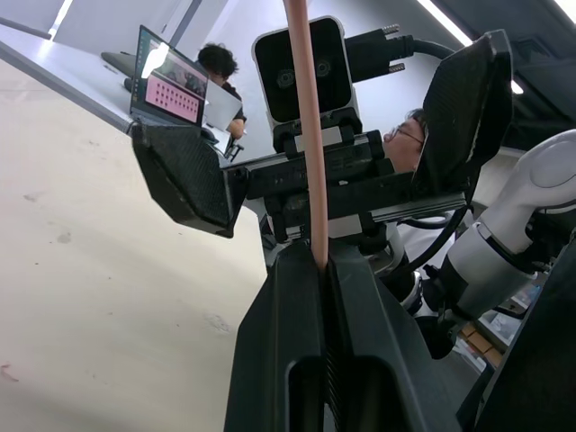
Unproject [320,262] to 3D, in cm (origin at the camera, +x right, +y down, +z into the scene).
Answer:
(0.7, 1.0, 7.7)

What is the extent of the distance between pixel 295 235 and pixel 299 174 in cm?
2.6

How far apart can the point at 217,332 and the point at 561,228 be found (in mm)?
271

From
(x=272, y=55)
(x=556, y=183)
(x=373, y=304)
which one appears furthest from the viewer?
(x=556, y=183)

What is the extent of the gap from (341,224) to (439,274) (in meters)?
0.206

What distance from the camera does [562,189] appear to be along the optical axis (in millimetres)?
245

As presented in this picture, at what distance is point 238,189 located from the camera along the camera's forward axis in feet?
0.441

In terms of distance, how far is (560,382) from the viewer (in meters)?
0.189

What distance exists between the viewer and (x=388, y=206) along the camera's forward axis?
0.454 feet

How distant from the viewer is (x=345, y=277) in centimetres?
7.1

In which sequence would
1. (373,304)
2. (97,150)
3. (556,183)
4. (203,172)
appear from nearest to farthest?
(373,304), (203,172), (556,183), (97,150)

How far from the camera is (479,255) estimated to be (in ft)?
0.935

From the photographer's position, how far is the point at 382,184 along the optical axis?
0.456ft

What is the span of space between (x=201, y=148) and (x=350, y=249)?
2.33 inches

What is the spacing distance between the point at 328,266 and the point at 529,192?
0.848 ft

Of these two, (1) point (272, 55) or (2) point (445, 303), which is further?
(2) point (445, 303)

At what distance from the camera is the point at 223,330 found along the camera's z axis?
0.988 ft

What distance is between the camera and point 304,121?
69mm

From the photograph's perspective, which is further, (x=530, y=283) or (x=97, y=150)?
(x=97, y=150)

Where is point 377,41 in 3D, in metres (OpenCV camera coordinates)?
(0.042, -0.082, 0.166)

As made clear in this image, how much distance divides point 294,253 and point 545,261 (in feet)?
0.873

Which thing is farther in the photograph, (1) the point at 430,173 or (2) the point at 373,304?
(1) the point at 430,173

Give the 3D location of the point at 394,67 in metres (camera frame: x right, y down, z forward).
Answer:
(0.053, -0.073, 0.173)
